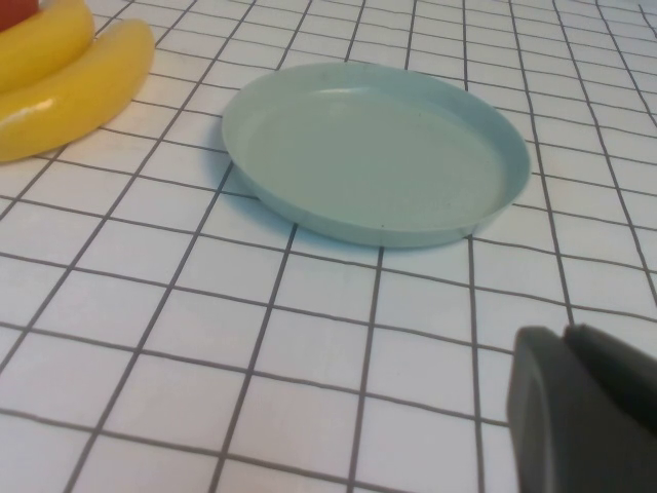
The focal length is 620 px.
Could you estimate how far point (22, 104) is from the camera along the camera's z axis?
0.352 m

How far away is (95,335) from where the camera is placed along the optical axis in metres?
0.283

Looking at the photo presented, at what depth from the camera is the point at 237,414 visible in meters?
0.257

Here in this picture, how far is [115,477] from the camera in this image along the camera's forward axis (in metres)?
0.232

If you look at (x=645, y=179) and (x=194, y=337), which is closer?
(x=194, y=337)

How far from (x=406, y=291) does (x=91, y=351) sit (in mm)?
154

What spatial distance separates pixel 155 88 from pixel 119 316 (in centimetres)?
21.7

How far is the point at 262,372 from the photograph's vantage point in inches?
10.83

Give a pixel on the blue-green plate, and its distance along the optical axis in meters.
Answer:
(375, 154), 0.407 meters

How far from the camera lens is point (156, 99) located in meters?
0.439

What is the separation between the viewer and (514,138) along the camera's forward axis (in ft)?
1.337

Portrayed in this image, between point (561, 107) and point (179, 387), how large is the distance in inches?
14.76

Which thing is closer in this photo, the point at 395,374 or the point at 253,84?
the point at 395,374

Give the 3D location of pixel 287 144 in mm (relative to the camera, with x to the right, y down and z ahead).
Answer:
(-25, -76, 407)

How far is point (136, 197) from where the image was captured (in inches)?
14.10

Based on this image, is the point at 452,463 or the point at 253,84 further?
the point at 253,84

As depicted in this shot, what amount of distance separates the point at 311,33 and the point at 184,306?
336 millimetres

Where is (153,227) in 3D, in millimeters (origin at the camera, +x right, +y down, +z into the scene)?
(-95, -18, 341)
